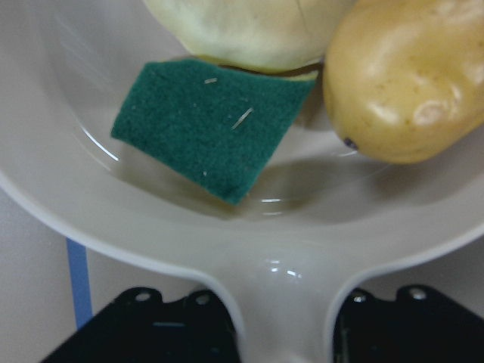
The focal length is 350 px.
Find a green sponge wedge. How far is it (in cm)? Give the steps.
Location: (212, 121)
Opposite edges: (145, 65), (279, 142)
Size in pixels = sqrt((279 - 145)**2 + (142 - 65)**2) = 155 px
Physical size ~ 6.5 cm
Distance = focal length * physical size / size in pixels = 350 * 6.5 / 155 = 14.7 cm
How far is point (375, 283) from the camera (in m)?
0.187
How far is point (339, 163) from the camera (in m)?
0.174
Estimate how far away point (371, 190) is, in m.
0.170
